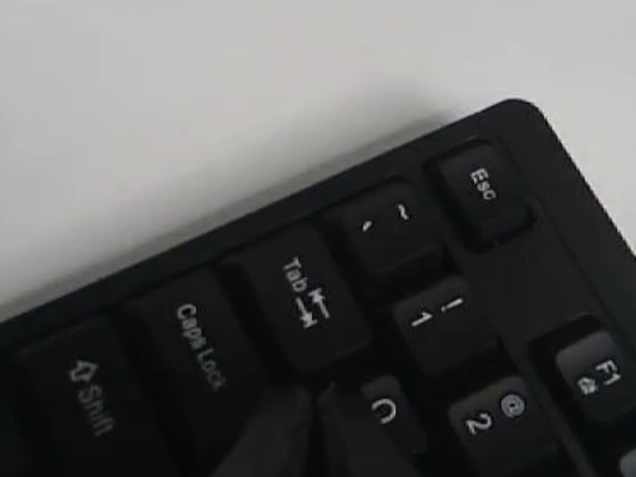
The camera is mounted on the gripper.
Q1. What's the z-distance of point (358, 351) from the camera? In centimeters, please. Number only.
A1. 13.9

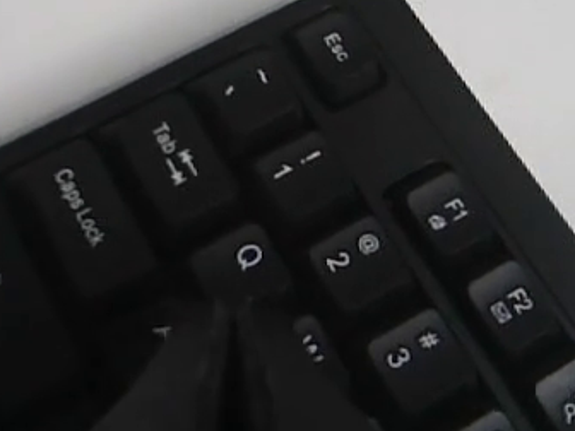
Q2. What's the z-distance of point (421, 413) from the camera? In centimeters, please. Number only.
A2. 14.4

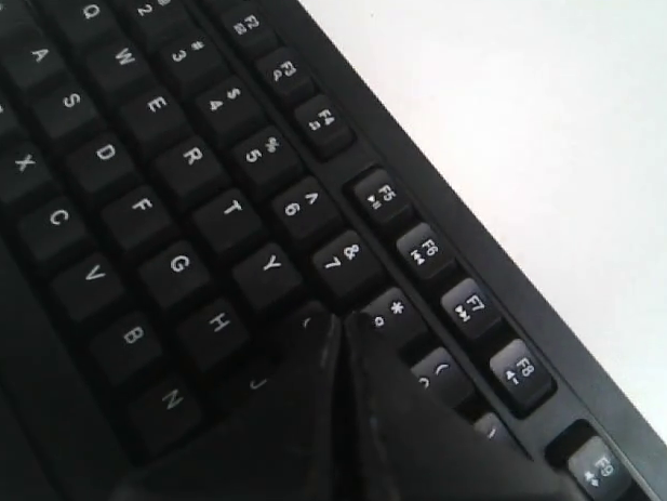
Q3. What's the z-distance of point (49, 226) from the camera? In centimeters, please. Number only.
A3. 14.0

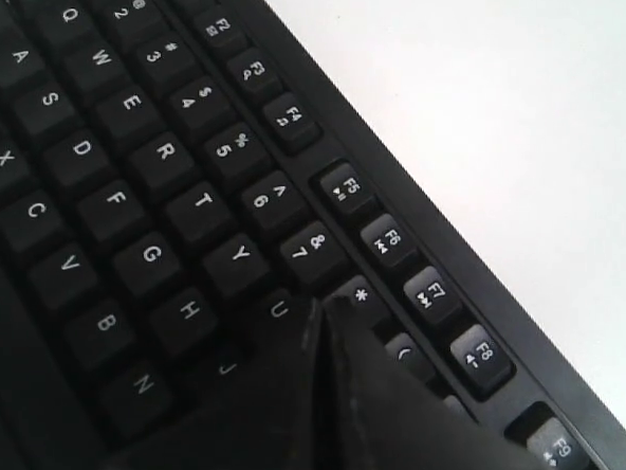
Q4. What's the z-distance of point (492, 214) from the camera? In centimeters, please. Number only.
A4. 17.6

